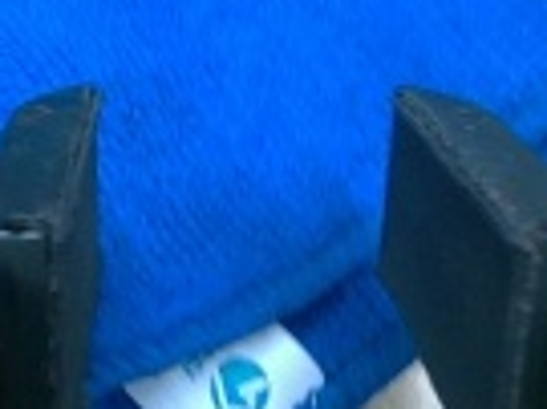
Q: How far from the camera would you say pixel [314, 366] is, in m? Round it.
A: 0.12
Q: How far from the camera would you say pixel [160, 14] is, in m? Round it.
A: 0.13
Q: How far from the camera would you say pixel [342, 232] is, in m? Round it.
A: 0.11
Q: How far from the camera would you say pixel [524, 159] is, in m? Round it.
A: 0.08
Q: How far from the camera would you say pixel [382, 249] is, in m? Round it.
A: 0.10
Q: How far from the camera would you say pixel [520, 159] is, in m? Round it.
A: 0.08
